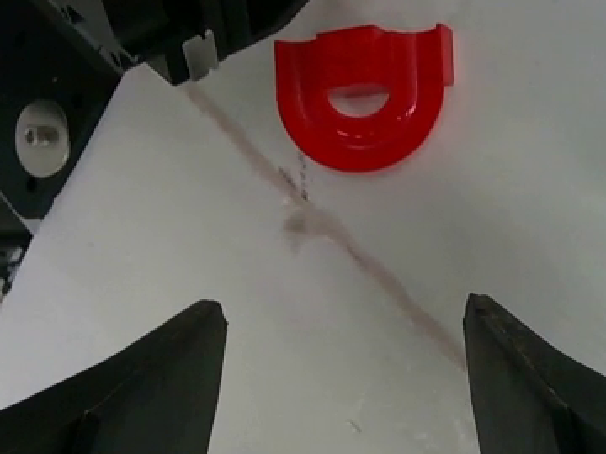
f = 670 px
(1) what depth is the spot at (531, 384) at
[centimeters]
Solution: ~9.0 cm.
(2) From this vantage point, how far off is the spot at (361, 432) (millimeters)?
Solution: ~203 mm.
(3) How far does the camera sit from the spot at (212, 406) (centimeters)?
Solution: ~14.4 cm.
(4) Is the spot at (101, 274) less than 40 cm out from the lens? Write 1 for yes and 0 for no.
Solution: 1
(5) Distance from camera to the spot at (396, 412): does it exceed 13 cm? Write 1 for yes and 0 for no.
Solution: 1
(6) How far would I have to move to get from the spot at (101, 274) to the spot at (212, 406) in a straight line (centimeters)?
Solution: ~12.8 cm.
